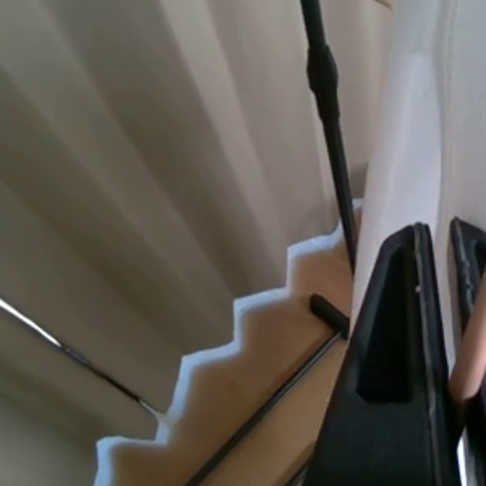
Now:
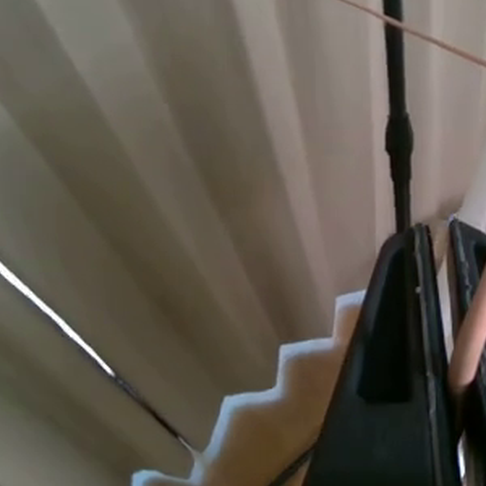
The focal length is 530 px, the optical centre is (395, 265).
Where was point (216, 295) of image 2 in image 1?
[159, 256]
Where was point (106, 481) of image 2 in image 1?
[69, 453]
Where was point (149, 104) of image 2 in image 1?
[53, 55]
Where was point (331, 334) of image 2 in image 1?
[285, 284]
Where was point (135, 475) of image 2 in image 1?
[99, 443]
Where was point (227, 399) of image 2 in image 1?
[186, 359]
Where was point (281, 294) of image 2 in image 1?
[229, 249]
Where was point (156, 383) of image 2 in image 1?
[107, 349]
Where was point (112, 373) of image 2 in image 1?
[58, 343]
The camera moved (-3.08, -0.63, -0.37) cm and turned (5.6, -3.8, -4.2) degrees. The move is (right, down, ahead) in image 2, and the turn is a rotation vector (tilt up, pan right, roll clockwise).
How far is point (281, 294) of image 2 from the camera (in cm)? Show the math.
In image 1: (229, 249)
Lens distortion: small
Without the rotation = (229, 249) rotated by (-5.6, 3.8, 4.2) degrees = (266, 290)
Disparity in x = 266 − 281 = -15 px
Pixels from centre = 266 − 395 = -129 px
Depth = (focal length × move right − pixels from centre × move ahead) / disparity = (530 × (-3.08) − (-129) × (-0.37)) / (-15) = (-1632.4 − 47.73) / (-15) = -1680.13 / (-15) = 112.0 cm
